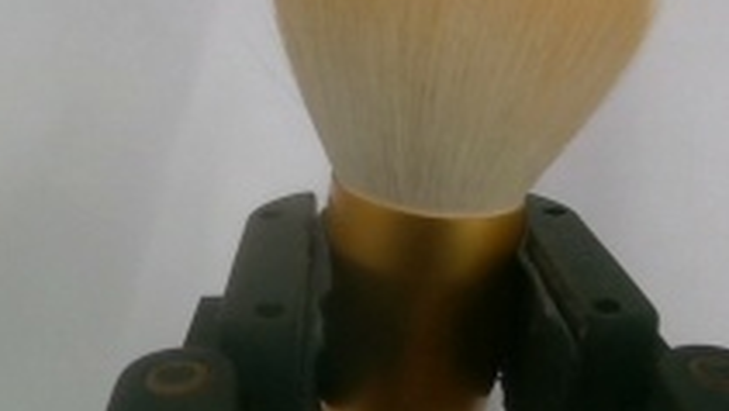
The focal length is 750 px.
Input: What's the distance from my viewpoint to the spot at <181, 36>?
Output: It's roughly 19 centimetres from the lens.
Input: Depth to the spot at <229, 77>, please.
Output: Roughly 19 centimetres from the viewpoint.
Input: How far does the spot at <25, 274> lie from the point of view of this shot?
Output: It's 17 centimetres away.
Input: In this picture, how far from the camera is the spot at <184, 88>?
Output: I'd say 19 centimetres.
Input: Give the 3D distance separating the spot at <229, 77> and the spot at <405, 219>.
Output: About 12 centimetres apart.
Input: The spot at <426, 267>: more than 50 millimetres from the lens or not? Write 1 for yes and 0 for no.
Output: 1
